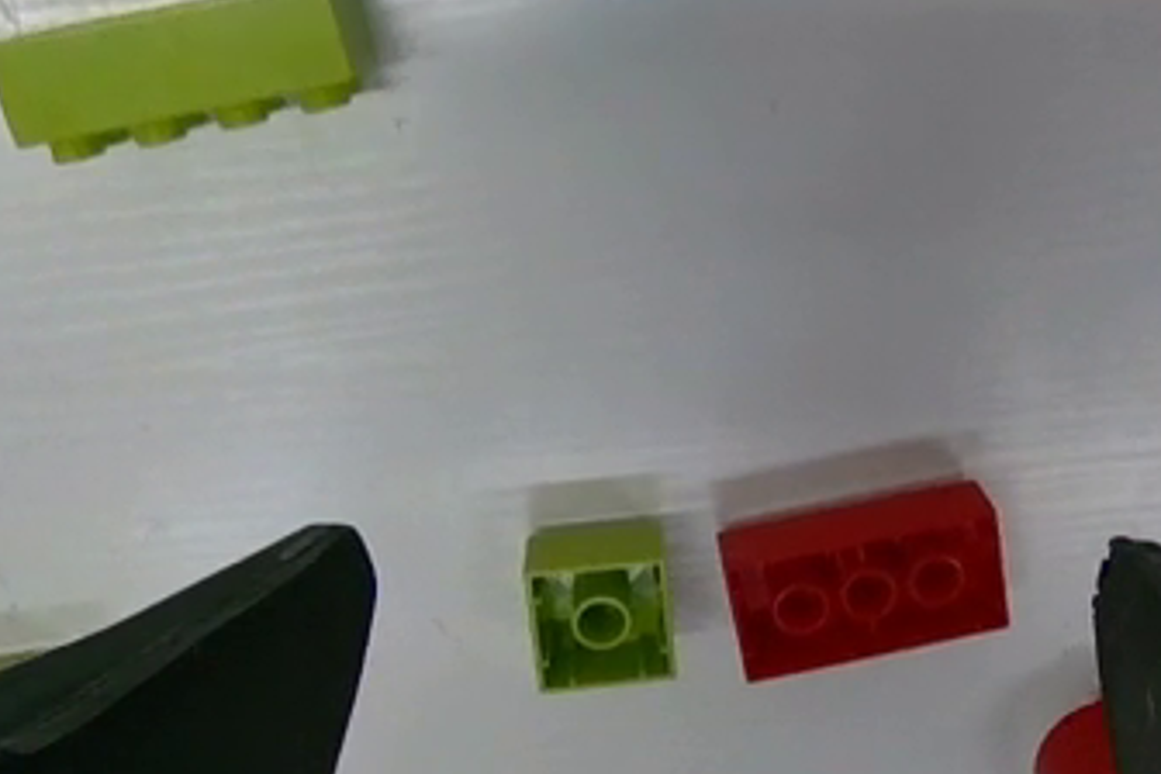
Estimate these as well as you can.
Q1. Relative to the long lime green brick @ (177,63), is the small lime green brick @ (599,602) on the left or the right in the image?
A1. right

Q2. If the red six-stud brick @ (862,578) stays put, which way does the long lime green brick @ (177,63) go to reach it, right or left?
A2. right

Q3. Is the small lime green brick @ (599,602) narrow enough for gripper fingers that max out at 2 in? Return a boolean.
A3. True

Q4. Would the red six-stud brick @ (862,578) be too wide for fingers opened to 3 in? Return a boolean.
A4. False

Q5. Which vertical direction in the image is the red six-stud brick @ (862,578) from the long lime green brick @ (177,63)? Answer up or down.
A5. down

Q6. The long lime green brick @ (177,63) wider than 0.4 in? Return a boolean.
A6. True

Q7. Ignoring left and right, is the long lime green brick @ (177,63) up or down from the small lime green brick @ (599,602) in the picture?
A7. up

